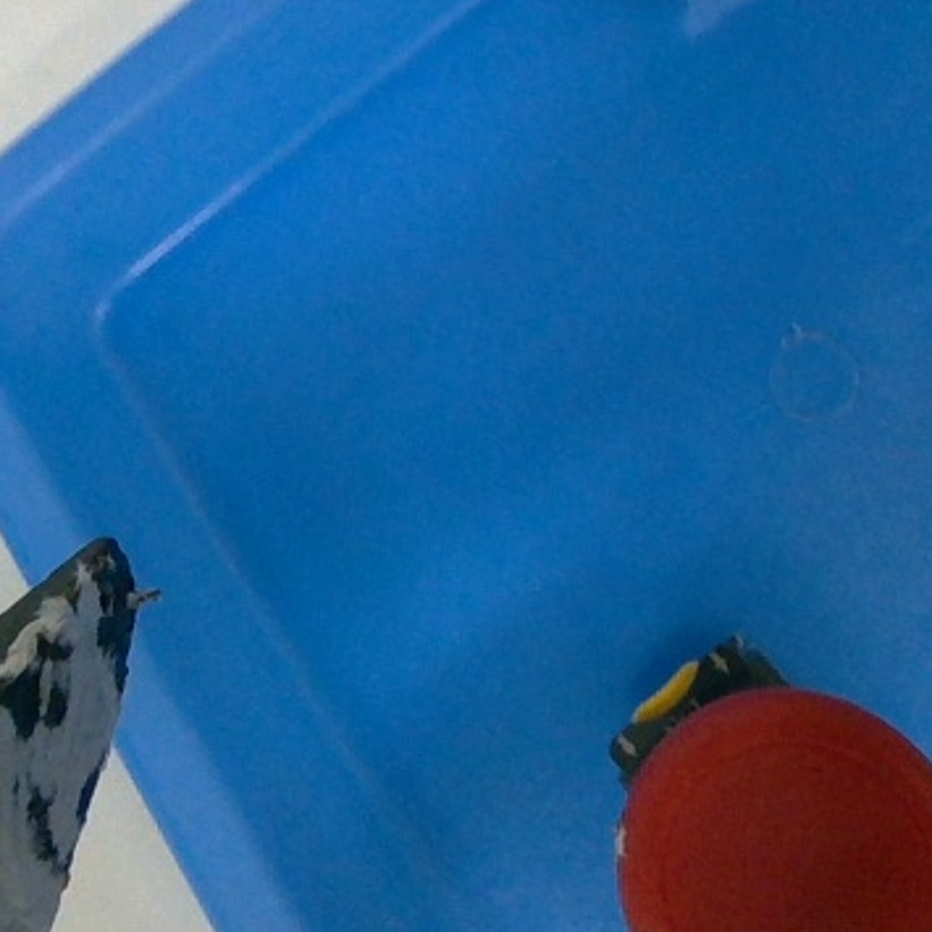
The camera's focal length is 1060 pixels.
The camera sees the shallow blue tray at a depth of 20.7cm.
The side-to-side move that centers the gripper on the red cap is 2.3cm right.
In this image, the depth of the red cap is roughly 11.2cm.
